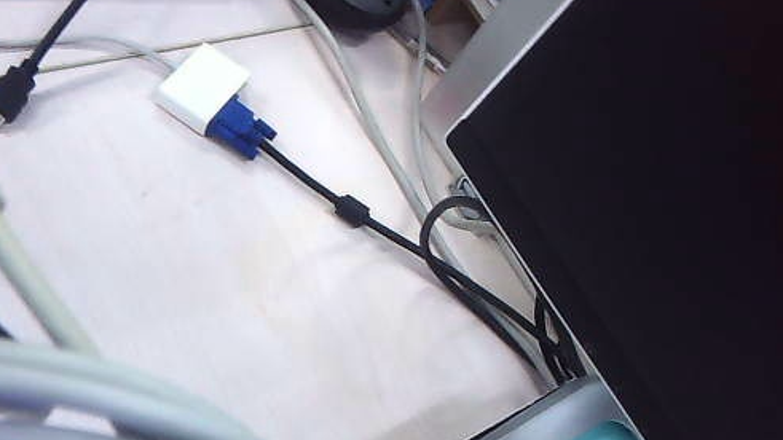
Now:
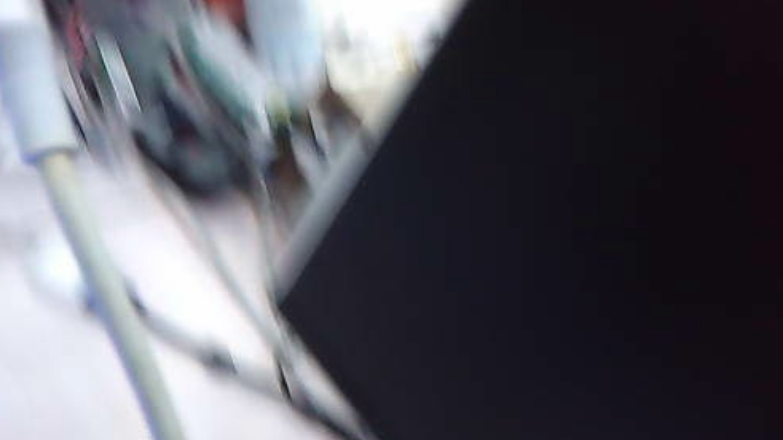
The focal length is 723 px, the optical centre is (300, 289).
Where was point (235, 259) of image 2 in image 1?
[380, 100]
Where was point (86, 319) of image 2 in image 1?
[215, 152]
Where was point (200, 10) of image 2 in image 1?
out of view
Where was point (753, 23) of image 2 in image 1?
out of view
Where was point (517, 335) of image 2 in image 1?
out of view
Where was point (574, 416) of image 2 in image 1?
out of view
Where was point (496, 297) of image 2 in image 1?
out of view
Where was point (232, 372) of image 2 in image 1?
[368, 228]
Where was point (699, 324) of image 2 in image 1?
out of view
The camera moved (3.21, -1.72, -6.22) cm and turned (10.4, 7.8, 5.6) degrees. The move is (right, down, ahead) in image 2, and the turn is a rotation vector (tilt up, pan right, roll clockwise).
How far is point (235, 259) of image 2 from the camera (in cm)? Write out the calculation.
Same point in image 1: (380, 100)
Lens distortion: small
Corrected for the turn = (380, 100) rotated by (-10.4, -7.8, -5.6) degrees = (268, 234)
Shift in x = 268 - 235 = 33 px
Pixels from centre = 268 - 300 = -32 px
Depth = (focal length · move right - pixels from centre · move ahead) / shift = (723 · 3.21 - (-32) · (-6.22)) / 33 = (2320.83 - 199.04) / 33 = 2121.79 / 33 = 64.3 cm
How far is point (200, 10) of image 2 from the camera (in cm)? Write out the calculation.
Same point in image 1: out of view, so can't triangulate
Depth ≈ 70.3 cm
